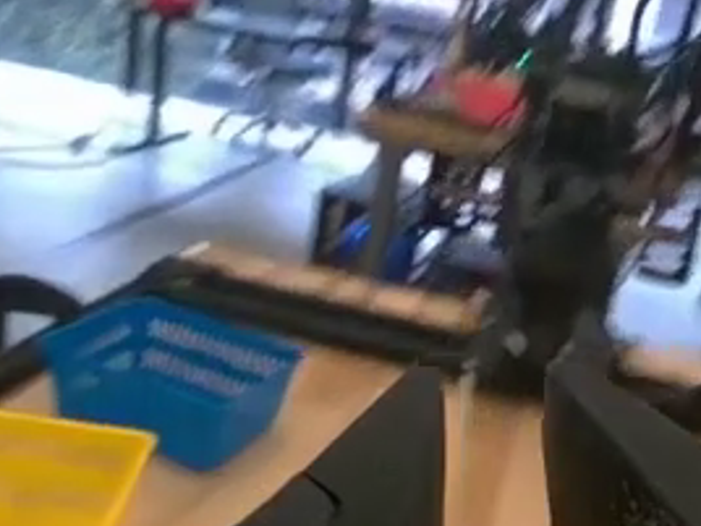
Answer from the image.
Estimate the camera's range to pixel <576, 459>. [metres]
0.087 metres
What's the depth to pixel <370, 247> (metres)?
2.297 metres
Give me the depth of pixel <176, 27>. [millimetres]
4873 millimetres
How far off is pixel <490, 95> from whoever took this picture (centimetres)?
215.9 centimetres
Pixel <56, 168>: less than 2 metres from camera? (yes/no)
no
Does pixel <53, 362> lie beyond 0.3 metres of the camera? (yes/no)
yes
